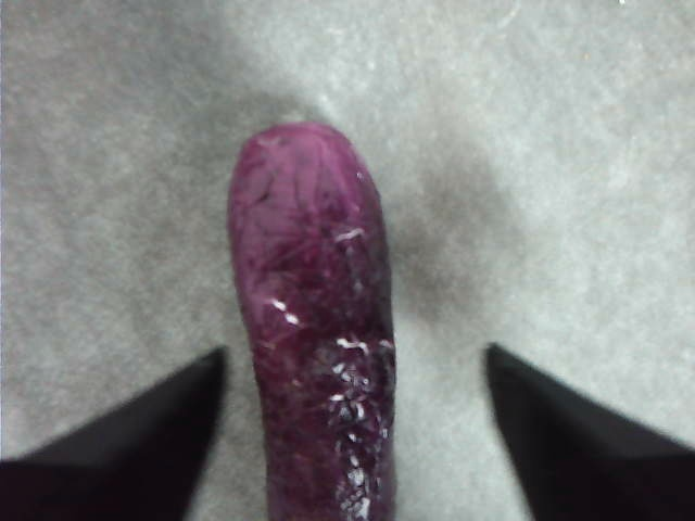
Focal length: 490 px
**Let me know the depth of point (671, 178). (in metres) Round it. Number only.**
0.16

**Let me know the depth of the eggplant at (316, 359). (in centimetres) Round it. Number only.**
11

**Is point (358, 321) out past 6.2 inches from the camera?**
Nope

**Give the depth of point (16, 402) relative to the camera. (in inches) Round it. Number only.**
6

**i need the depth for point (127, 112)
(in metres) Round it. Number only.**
0.14

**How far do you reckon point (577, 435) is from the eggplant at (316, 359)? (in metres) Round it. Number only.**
0.05

